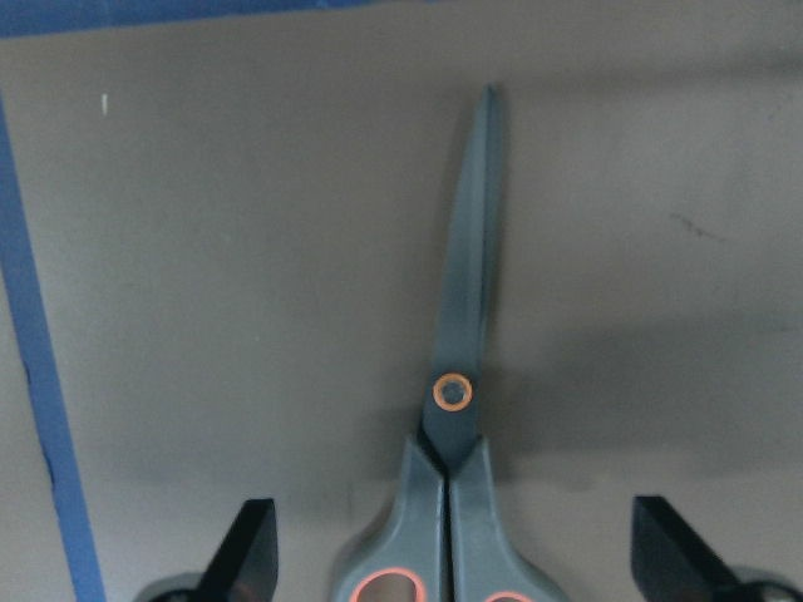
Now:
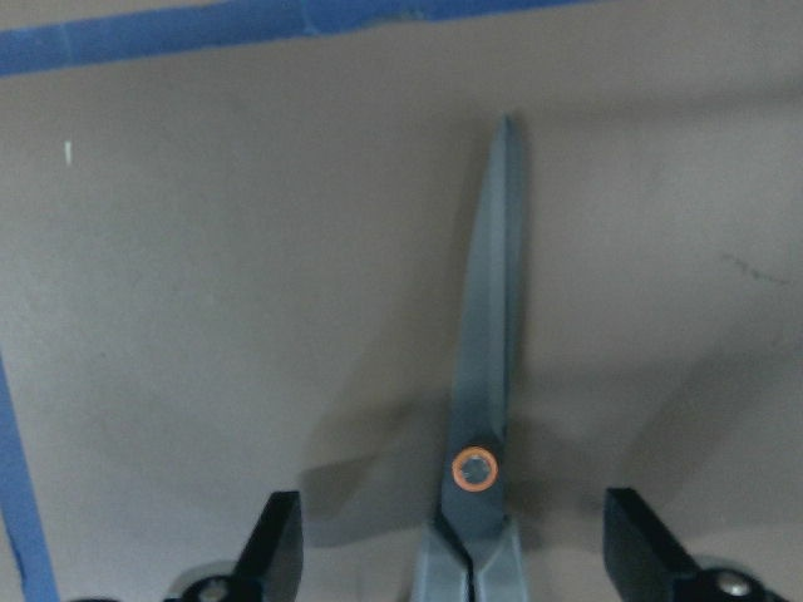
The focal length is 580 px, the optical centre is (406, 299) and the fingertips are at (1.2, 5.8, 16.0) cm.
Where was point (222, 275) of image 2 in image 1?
[237, 217]
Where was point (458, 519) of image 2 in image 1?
[436, 433]
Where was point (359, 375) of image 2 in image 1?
[353, 310]
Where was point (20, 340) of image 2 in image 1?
[58, 269]
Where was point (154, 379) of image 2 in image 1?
[174, 309]
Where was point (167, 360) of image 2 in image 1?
[186, 291]
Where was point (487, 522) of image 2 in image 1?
[462, 437]
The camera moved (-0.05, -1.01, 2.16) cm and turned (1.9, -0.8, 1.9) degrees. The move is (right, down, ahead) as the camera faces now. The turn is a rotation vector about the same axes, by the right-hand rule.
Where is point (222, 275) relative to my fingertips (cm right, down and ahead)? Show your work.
Same point in image 1: (237, 217)
Lens distortion: small
With the camera's turn undone = (237, 217) rotated by (-1.9, 0.8, -1.9) degrees = (244, 242)
Disparity in y = 242 - 275 = -33 px
Pixels from centre = 242 - 299 = -57 px
Depth = (focal length * move down - pixels from centre * move ahead) / disparity = (580 * (-1.01) - (-57) * 2.16) / (-33) = (-585.8 - (-123.12)) / (-33) = -462.68 / (-33) = 14.0 cm
Right of the camera = (x - centre x) * depth / focal length = (222 - 406) * 14.0 / 580 = -4.4 cm
Down from the camera = (y - centre y) * depth / focal length = (275 - 299) * 14.0 / 580 = -0.6 cm
Offset = (right, down, depth) - fingertips = (-4.4, -0.6, 14.0) - (1.2, 5.8, 16.0) = (-5.6, -6.4, -2.0) cm
Between the fingers? no
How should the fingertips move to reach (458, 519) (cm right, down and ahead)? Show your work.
Same point in image 1: (436, 433)
Lens distortion: small
With the camera's turn undone = (436, 433) rotated by (-1.9, 0.8, -1.9) degrees = (449, 452)
Disparity in y = 452 - 519 = -67 px
Pixels from centre = 452 - 299 = 153 px
Depth = (focal length * move down - pixels from centre * move ahead) / disparity = (580 * (-1.01) - 153 * 2.16) / (-67) = (-585.8 - 330.48) / (-67) = -916.28 / (-67) = 13.7 cm
Right of the camera = (x - centre x) * depth / focal length = (458 - 406) * 13.7 / 580 = 1.2 cm
Down from the camera = (y - centre y) * depth / focal length = (519 - 299) * 13.7 / 580 = 5.2 cm
Offset = (right, down, depth) - fingertips = (1.2, 5.2, 13.7) - (1.2, 5.8, 16.0) = (0.0, -0.6, -2.3) cm
Between the fingers? yes
